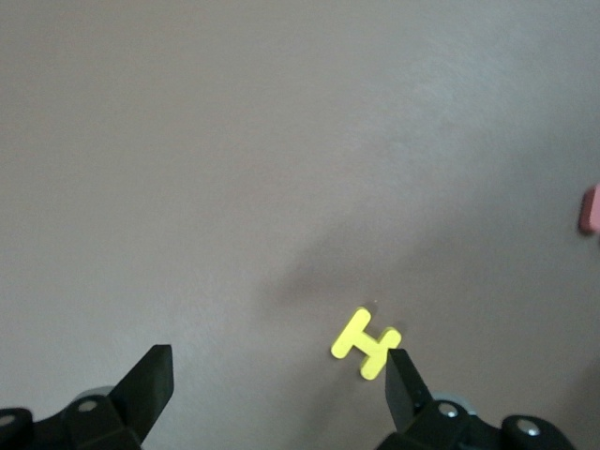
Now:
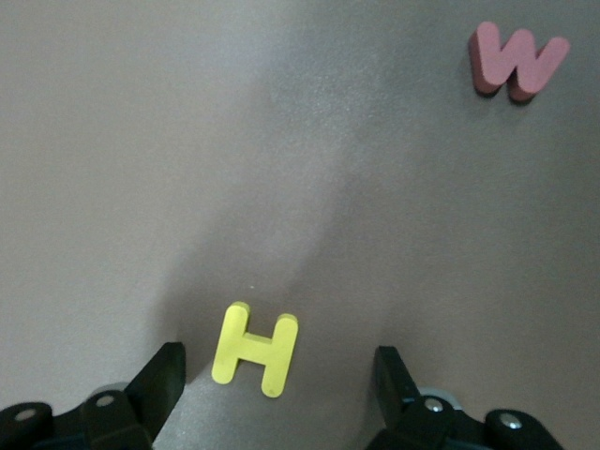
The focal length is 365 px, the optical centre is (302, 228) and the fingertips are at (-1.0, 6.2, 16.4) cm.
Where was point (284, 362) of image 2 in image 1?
[383, 359]
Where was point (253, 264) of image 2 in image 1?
[377, 284]
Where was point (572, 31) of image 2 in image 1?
out of view
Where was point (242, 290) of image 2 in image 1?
[368, 299]
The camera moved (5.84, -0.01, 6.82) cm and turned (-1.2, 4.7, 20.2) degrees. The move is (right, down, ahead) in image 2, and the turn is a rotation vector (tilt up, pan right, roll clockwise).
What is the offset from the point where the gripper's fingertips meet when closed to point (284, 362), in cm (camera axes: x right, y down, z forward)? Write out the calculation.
Match in image 1: (383, 359)
Lens distortion: small
Corrected for the turn = (383, 359) rotated by (1.2, -4.7, -20.2) degrees = (390, 318)
Parallax in x = 390 - 284 = 106 px
Pixels from centre = 390 - 302 = 88 px
Depth = (focal length * move right - pixels from centre * move ahead) / parallax = (365 * 5.84 - 88 * 6.82) / 106 = (2131.6 - 600.16) / 106 = 1531.44 / 106 = 14.4 cm
Right of the camera = (x - centre x) * depth / focal length = (284 - 302) * 14.4 / 365 = -0.7 cm
Down from the camera = (y - centre y) * depth / focal length = (362 - 228) * 14.4 / 365 = 5.3 cm
From the fingertips = (right, down, depth) - fingertips = (-0.7, 5.3, 14.4) - (-1.0, 6.2, 16.4) = (0.3, -0.9, -2.0) cm
Between the fingers? maybe
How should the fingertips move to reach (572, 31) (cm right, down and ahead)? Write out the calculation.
Match in image 1: out of view, so can't triangulate
Depth: about 14.7 cm
Right of the camera = (x - centre x) * depth / focal length = (572 - 302) * 14.7 / 365 = 10.9 cm
Down from the camera = (y - centre y) * depth / focal length = (31 - 228) * 14.7 / 365 = -7.9 cm
From the fingertips = (right, down, depth) - fingertips = (10.9, -7.9, 14.7) - (-1.0, 6.2, 16.4) = (11.9, -14.1, -1.7) cm
Between the fingers? no
